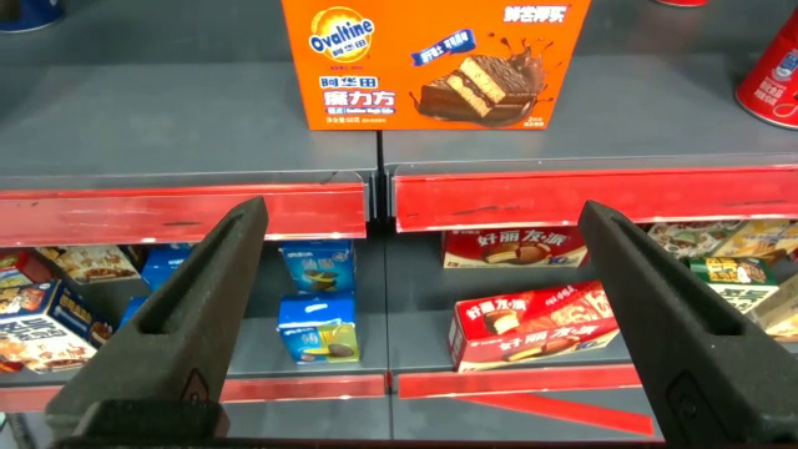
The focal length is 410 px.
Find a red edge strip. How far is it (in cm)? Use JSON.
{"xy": [614, 376], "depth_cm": 60.5}
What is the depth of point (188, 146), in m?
0.29
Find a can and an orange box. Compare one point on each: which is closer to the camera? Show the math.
Can: pixel (766, 92), depth ≈ 30.2 cm
Orange box: pixel (414, 64), depth ≈ 26.5 cm
Compare the depths: 26.5 < 30.2
Closer to the camera: orange box
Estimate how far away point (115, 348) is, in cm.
7.0
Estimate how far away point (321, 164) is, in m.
0.28
